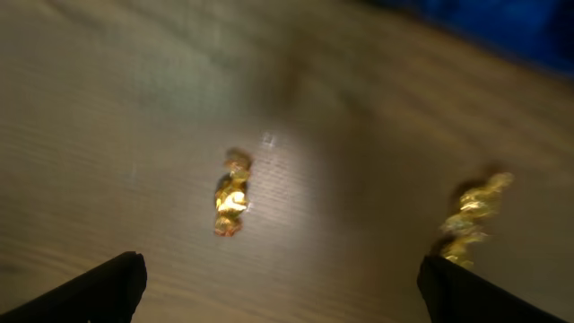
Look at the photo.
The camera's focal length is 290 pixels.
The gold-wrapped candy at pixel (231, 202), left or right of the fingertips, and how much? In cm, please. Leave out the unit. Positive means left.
+4.1
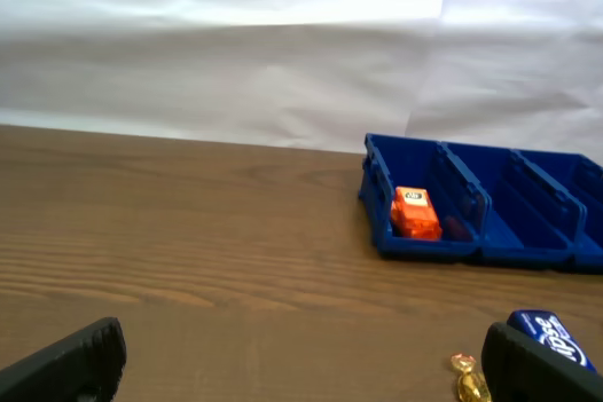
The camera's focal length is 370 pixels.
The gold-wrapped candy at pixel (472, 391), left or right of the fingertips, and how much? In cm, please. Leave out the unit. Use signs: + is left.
-11.9
